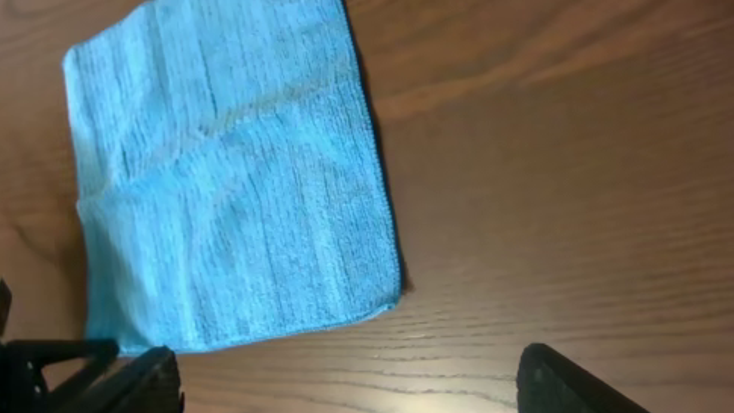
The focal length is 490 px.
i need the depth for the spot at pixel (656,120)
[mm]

In camera coordinates, the spot at pixel (656,120) has a depth of 245 millimeters.

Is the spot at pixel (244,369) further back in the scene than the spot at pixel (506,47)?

yes

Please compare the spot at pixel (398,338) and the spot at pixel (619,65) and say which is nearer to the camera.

Of the two, the spot at pixel (398,338) and the spot at pixel (619,65), the one nearest the camera is the spot at pixel (619,65).

